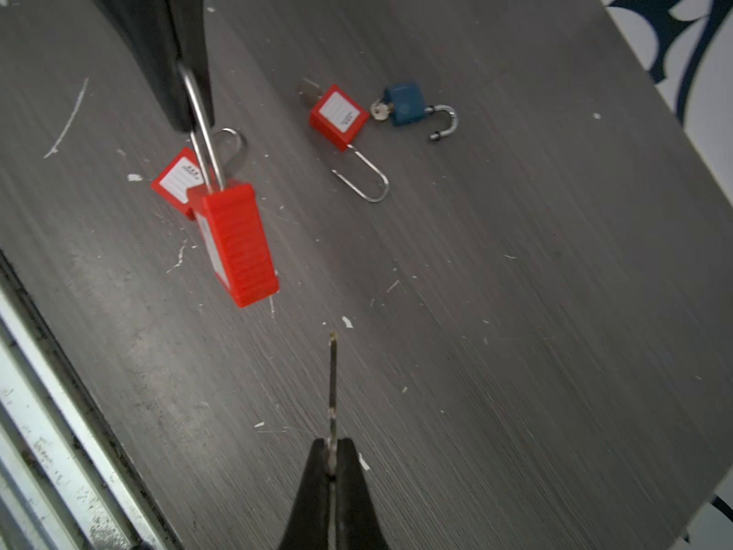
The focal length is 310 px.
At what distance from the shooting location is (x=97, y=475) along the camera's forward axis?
0.227 metres

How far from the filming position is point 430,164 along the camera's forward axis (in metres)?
0.340

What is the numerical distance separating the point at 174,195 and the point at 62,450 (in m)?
0.211

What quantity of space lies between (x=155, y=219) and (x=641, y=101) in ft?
1.919

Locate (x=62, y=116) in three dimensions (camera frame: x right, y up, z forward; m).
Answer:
(-0.272, 0.133, 0.247)

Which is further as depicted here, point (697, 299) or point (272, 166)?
point (697, 299)

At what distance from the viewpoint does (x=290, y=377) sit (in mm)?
273

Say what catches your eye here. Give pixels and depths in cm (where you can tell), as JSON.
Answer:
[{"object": "key", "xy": [332, 381]}, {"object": "blue padlock", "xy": [407, 104], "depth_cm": 32.5}, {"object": "table", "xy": [531, 285], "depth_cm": 35.5}, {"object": "red padlock", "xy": [240, 243], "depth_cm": 11.7}]

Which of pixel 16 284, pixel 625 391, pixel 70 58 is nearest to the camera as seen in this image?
pixel 16 284

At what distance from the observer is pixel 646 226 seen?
0.410m

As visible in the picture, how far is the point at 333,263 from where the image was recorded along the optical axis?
0.297 m

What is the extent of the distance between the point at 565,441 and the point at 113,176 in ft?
1.649

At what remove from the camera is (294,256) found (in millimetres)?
287

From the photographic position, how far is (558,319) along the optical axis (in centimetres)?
36.0

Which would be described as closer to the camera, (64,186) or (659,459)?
(64,186)

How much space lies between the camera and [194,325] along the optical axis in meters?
0.257

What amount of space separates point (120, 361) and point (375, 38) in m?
0.391

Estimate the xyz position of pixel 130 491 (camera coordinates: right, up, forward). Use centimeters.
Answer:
(-19.2, -16.5, 22.9)
